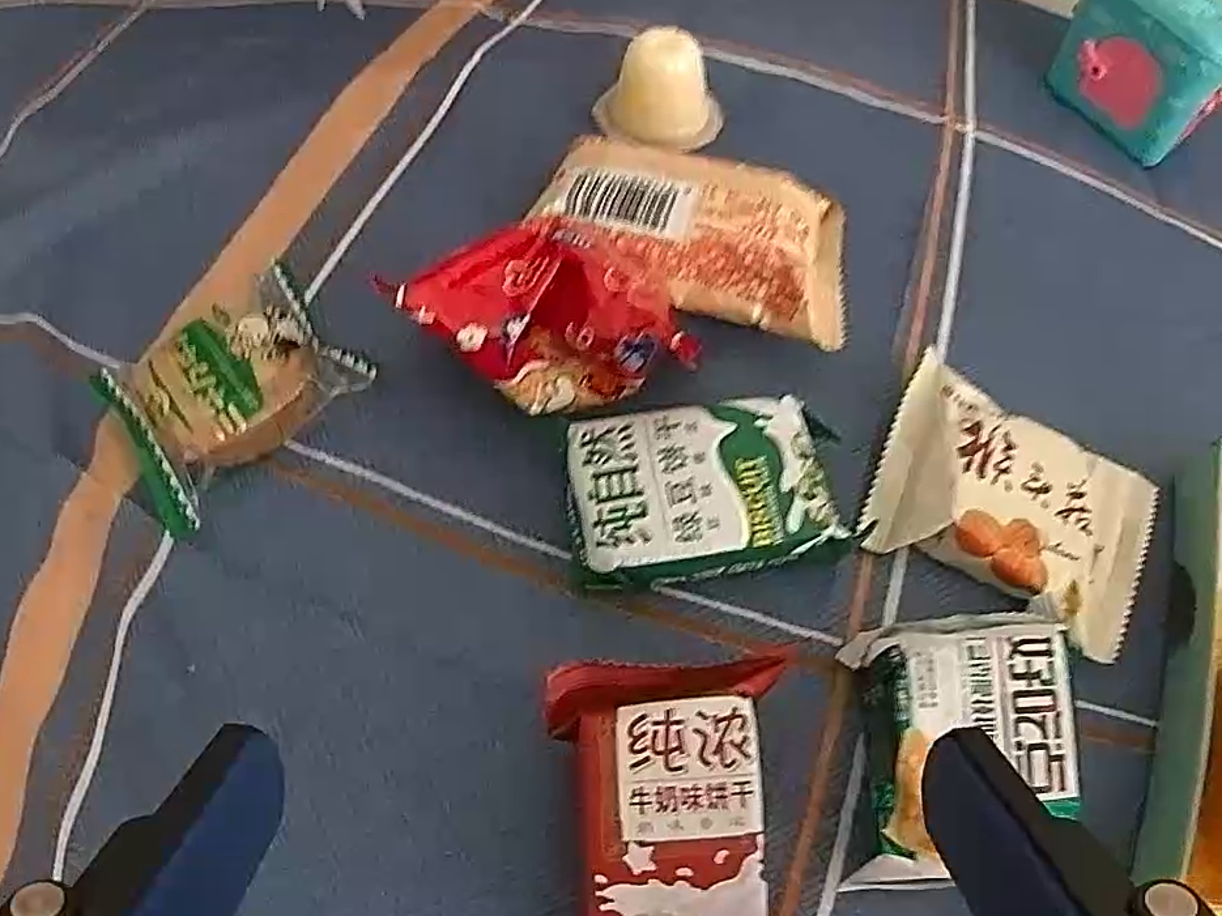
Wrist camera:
> Does the width of the green packet at column 669, row 493 exceed 7 centimetres?
A: Yes
B: No
B
> Estimate the actual length of the green packet at column 669, row 493.
A: 4 centimetres
B: 6 centimetres
B
> Give me the range from the camera to the teal tin at column 1157, row 45.
A: 48 centimetres
B: 24 centimetres
B
